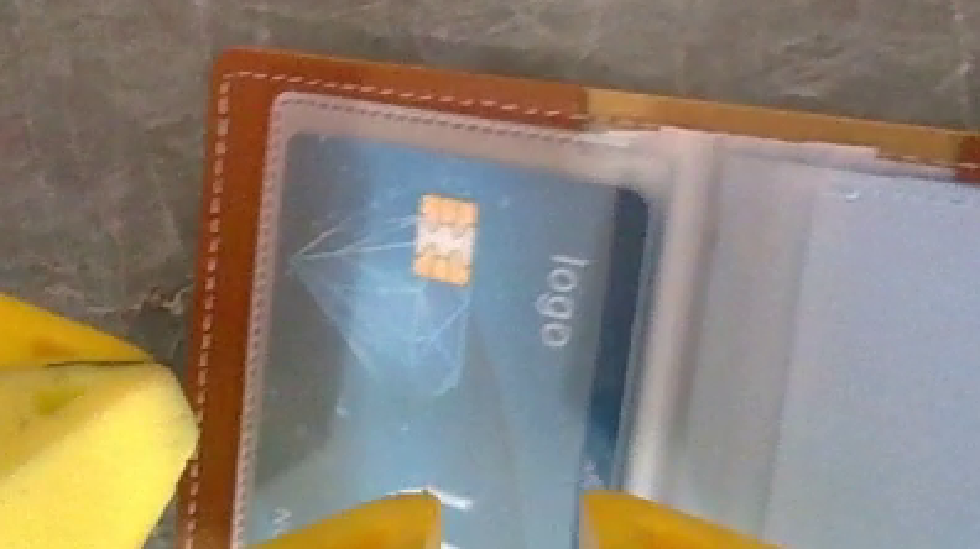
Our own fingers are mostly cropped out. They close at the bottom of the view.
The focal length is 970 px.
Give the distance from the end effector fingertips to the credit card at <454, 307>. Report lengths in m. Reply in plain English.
Measured at the fingertips, my distance to the credit card at <454, 307> is 0.040 m.
